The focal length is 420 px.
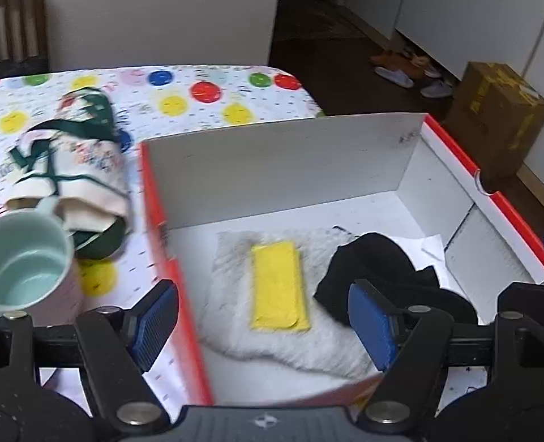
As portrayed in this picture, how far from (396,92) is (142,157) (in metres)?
2.116

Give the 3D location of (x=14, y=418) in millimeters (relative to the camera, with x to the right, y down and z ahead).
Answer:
(-41, 33, 53)

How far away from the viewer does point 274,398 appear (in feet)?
0.958

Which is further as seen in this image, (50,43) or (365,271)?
(50,43)

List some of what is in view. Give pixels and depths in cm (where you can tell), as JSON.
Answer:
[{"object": "red cardboard box", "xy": [178, 252]}, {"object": "yellow folded cloth", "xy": [277, 285], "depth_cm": 33.3}, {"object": "green-lined mug", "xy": [22, 269], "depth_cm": 30.3}, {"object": "grey fluffy cloth", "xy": [234, 325], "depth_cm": 31.6}]

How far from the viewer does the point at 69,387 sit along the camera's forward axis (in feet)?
0.885

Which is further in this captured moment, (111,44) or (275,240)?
(111,44)

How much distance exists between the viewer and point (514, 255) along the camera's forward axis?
316mm

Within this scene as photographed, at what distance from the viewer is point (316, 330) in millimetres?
313

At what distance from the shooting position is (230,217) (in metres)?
0.401

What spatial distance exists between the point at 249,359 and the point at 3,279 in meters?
0.206

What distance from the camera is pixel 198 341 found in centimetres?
31.6

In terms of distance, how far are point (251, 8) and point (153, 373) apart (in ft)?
4.033

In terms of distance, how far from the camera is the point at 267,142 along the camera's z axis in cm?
35.2

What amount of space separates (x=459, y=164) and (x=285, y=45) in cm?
220.5

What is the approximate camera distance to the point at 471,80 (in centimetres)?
162.1

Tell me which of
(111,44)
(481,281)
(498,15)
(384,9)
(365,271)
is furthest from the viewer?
(384,9)

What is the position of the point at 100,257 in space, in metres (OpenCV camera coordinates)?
(-0.146, 0.033, 0.342)
